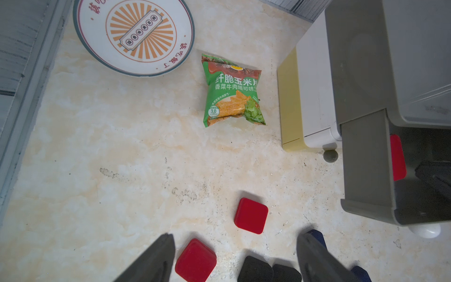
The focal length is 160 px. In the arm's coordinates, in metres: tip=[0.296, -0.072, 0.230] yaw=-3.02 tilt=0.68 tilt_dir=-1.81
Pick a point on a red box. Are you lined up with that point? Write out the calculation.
Red box: at (251, 214)
Going straight down, the gripper lands at: (200, 195)
Offset right in the image ≈ 0.096 m
Offset up in the image ≈ -0.035 m
Image right, in the arm's axes = (cos(yaw), sin(yaw)) = (cos(-3.02), sin(-3.02)) = (-0.993, -0.121)
Image up, in the arm's axes = (-sin(yaw), cos(yaw)) = (0.121, -0.993)
Move = offset right × image right + offset up × image up = 0.096 × (-0.993, -0.121) + (-0.035) × (0.121, -0.993) = (-0.100, 0.023) m
New position = tip + move = (0.296, -0.072) + (-0.100, 0.023) = (0.196, -0.049) m
Distance to move = √((-0.100)² + 0.023²) = 0.103 m
Lined up (within 0.02 m)? 0.103 ≥ 0.02, so no
